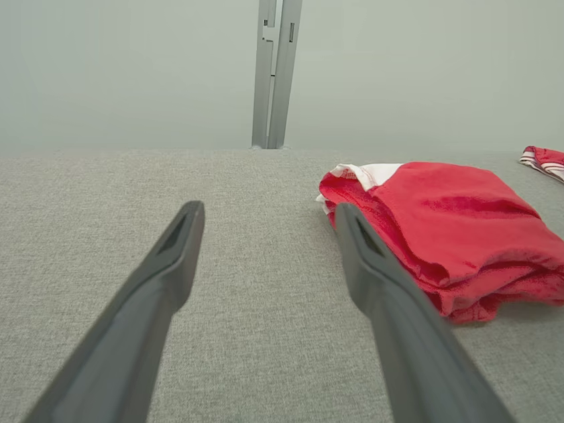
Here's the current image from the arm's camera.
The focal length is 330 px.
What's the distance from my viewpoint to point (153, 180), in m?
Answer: approx. 0.339 meters
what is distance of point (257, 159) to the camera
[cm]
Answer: approx. 41.5 centimeters
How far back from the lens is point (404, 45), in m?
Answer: approx. 0.691 meters
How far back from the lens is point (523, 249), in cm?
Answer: approx. 21.1 centimeters
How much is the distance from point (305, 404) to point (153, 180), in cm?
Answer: approx. 25.7 centimeters
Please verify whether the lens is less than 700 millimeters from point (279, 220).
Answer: yes
